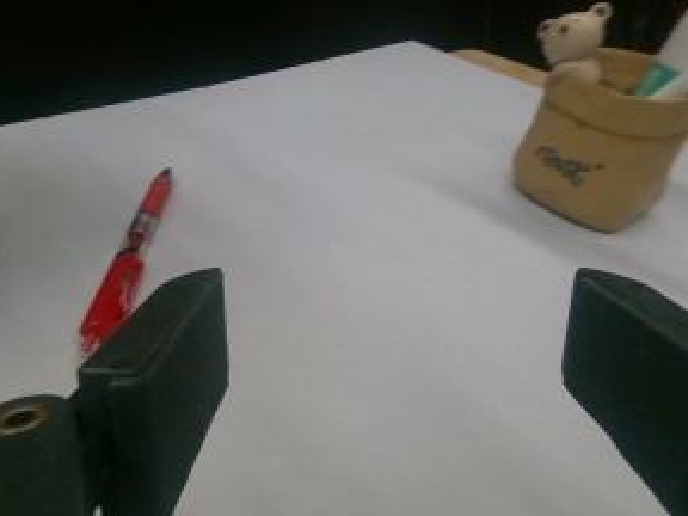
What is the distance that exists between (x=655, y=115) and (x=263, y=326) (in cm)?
20.9

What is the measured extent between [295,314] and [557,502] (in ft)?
0.408

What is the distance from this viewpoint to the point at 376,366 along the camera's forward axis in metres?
0.208

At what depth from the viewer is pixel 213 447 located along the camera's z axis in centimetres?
17.6

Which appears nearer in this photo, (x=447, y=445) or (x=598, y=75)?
(x=447, y=445)

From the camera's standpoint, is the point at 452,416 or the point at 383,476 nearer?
the point at 383,476

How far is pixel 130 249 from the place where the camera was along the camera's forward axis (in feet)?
0.821

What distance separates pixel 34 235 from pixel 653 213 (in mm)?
350

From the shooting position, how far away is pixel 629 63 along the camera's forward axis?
29.1cm

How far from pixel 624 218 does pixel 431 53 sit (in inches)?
13.35

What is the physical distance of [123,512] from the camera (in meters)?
0.068

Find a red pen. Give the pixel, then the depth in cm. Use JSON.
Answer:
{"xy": [125, 261], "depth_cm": 24.3}

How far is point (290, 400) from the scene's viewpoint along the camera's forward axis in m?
0.194

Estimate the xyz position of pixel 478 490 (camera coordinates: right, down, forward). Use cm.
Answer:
(4.4, 7.6, 16.7)

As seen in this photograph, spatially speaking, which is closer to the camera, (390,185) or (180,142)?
(390,185)

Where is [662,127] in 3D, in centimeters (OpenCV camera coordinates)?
(15.5, -6.3, 25.2)

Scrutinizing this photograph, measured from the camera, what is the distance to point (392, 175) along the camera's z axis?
337 mm

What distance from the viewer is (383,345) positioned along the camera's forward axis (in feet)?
0.715

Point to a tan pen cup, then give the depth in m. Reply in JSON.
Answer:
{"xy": [603, 142], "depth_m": 0.265}
